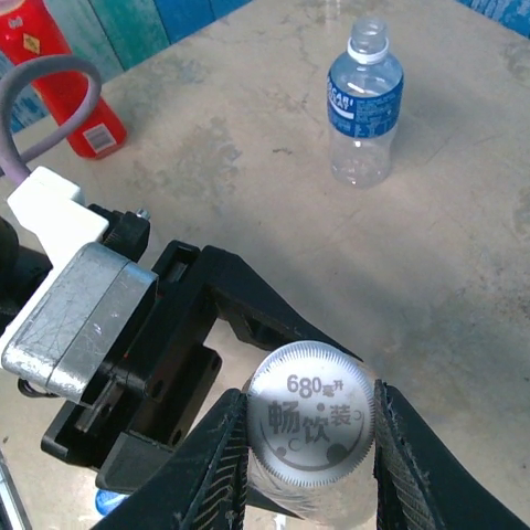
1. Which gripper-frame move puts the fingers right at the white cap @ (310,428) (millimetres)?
0 to the left, 1 down and 5 back
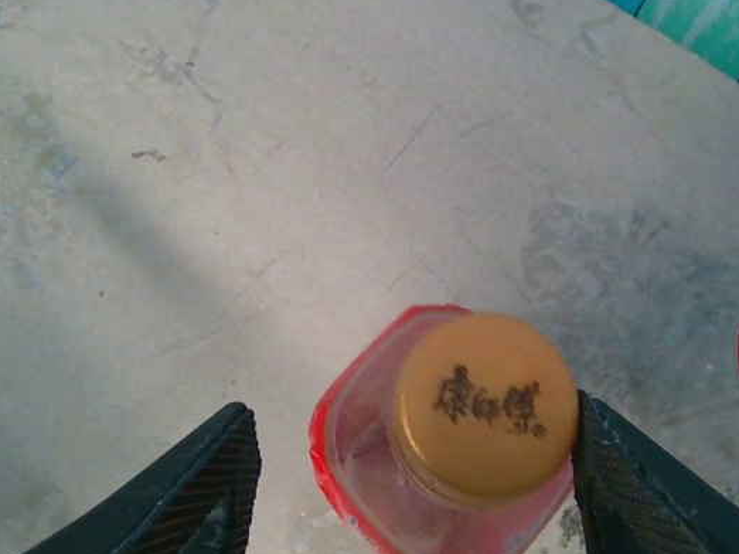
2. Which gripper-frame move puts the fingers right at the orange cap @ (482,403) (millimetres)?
11 to the right, 11 up and 4 back
